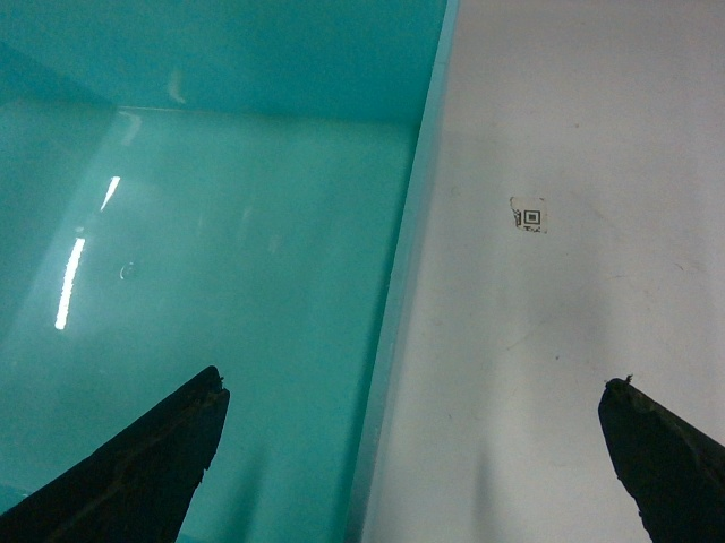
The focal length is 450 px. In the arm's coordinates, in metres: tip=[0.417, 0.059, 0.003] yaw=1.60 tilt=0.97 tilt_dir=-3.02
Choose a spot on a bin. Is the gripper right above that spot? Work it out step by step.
Bin: pixel (227, 226)
Spot straight below the gripper: (422, 434)
Error right in the image ≈ -0.101 m
Error up in the image ≈ 0.106 m
Image right, in the arm's axes = (cos(yaw), sin(yaw)) = (cos(1.60), sin(1.60)) = (-0.029, 1.000)
Image up, in the arm's axes = (-sin(yaw), cos(yaw)) = (-1.000, -0.029)
Move = error right × image right + error up × image up = -0.101 × (-0.029, 1.000) + 0.106 × (-1.000, -0.029) = (-0.103, -0.104) m
New position = tip + move = (0.417, 0.059) + (-0.103, -0.104) = (0.314, -0.045) m
Distance to move = √((-0.103)² + (-0.104)²) = 0.146 m
Lined up (within 0.02 m)? 0.146 ≥ 0.02, so no
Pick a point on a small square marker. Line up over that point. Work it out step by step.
Small square marker: pixel (528, 216)
Spot straight below the gripper: (422, 434)
Error right in the image ≈ 0.055 m
Error up in the image ≈ 0.102 m
Image right, in the arm's axes = (cos(yaw), sin(yaw)) = (cos(1.60), sin(1.60)) = (-0.029, 1.000)
Image up, in the arm's axes = (-sin(yaw), cos(yaw)) = (-1.000, -0.029)
Move = error right × image right + error up × image up = 0.055 × (-0.029, 1.000) + 0.102 × (-1.000, -0.029) = (-0.104, 0.052) m
New position = tip + move = (0.417, 0.059) + (-0.104, 0.052) = (0.313, 0.111) m
Distance to move = √((-0.104)² + 0.052²) = 0.116 m
Lined up to begin with (within 0.02 m)? 0.116 ≥ 0.02, so no
